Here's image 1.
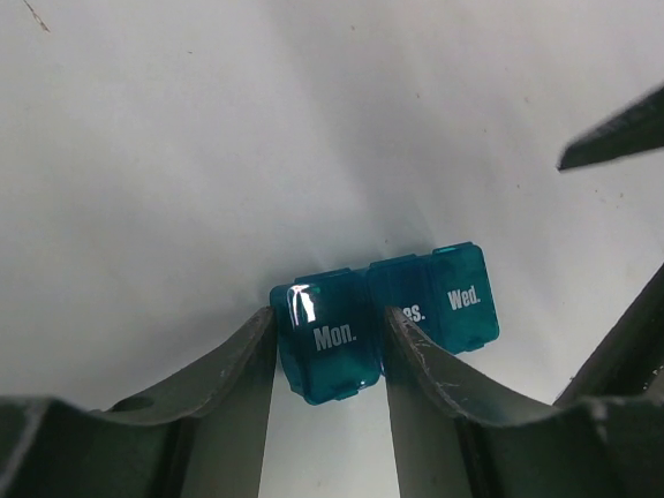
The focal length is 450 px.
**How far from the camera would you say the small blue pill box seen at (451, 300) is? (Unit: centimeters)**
The image puts the small blue pill box seen at (451, 300) at a depth of 17.2 centimeters.

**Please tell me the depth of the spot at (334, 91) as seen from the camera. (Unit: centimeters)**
The spot at (334, 91) sits 18.3 centimeters from the camera.

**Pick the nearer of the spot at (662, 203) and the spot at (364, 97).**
In the depth comparison of the spot at (662, 203) and the spot at (364, 97), the closer one is the spot at (364, 97).

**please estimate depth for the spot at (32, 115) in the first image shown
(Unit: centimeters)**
From where the picture was taken, the spot at (32, 115) in the first image shown is about 13.2 centimeters away.

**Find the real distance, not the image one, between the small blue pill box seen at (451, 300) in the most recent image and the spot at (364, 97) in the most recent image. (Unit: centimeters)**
The Euclidean distance from the small blue pill box seen at (451, 300) in the most recent image to the spot at (364, 97) in the most recent image measures 9.1 centimeters.

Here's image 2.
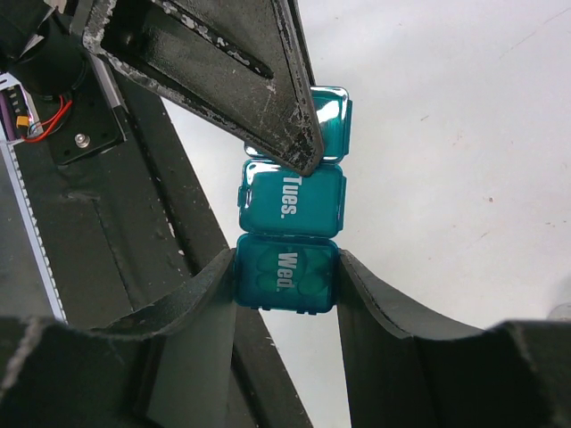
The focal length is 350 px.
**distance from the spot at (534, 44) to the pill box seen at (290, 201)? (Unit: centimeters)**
The direct distance between the spot at (534, 44) and the pill box seen at (290, 201) works out to 40.9 centimeters.

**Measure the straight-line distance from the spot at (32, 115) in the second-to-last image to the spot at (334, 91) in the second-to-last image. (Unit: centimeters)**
The actual distance between the spot at (32, 115) in the second-to-last image and the spot at (334, 91) in the second-to-last image is close to 10.6 centimeters.

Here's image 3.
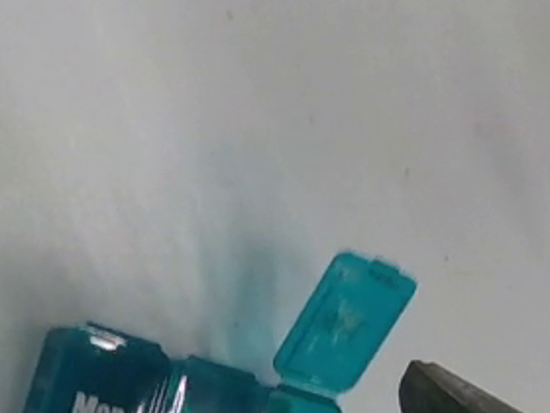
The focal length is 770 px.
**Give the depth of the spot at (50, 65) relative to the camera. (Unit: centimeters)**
The image puts the spot at (50, 65) at a depth of 20.0 centimeters.

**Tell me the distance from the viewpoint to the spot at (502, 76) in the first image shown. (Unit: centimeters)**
The spot at (502, 76) in the first image shown sits 23.4 centimeters from the camera.

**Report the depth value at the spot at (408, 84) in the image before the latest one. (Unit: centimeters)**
The image puts the spot at (408, 84) in the image before the latest one at a depth of 37.2 centimeters.

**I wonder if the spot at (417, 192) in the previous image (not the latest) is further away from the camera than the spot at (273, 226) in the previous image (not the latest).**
yes

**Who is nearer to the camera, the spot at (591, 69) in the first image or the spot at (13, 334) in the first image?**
From the camera's viewpoint, the closer of the spot at (591, 69) in the first image and the spot at (13, 334) in the first image is the spot at (13, 334) in the first image.

